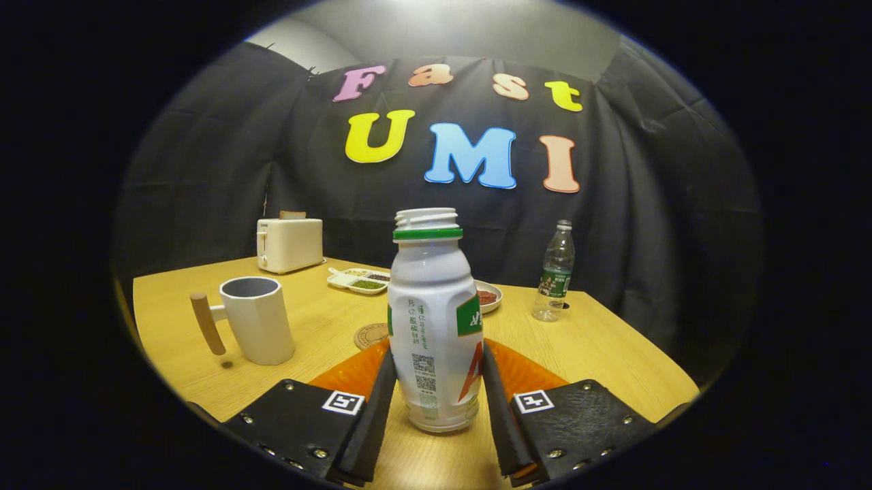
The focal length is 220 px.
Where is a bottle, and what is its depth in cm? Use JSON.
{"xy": [434, 320], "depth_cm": 9.9}
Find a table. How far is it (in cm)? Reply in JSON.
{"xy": [599, 340], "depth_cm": 28.5}
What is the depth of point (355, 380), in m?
0.087
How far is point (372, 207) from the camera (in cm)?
80.9
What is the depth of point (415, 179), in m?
0.782
